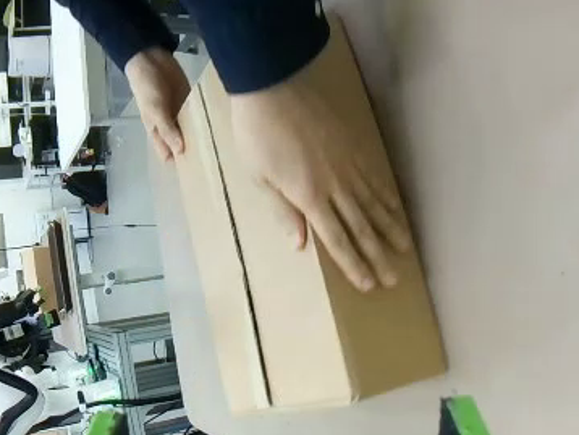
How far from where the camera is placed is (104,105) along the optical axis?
1.703 metres

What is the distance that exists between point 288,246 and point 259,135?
0.323ft

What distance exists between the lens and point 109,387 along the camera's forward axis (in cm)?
229.9

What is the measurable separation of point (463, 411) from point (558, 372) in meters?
0.291

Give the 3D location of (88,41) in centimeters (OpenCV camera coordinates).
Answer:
(-60.9, -54.8, 166.8)

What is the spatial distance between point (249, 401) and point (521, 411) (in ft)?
0.907

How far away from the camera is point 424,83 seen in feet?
1.533

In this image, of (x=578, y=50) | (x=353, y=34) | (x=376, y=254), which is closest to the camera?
(x=578, y=50)

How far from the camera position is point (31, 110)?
4453mm

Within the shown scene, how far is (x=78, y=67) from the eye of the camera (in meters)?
1.728

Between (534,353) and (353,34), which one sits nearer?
(534,353)

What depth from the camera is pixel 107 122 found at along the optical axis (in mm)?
1733

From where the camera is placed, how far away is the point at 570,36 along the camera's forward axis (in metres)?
0.343

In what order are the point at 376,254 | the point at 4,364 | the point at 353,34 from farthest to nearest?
the point at 4,364
the point at 353,34
the point at 376,254

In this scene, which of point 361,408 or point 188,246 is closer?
point 361,408

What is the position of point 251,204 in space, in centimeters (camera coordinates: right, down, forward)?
(-3.5, -1.2, 53.4)

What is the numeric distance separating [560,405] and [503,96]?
0.735ft

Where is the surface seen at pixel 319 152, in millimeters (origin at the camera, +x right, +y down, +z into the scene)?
(23, -49, 439)

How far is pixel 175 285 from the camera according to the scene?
105.9 cm

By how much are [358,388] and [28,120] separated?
4.554m

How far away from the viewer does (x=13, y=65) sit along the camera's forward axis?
448.1cm

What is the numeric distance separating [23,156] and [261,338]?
4.374m

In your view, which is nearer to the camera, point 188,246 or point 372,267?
point 372,267
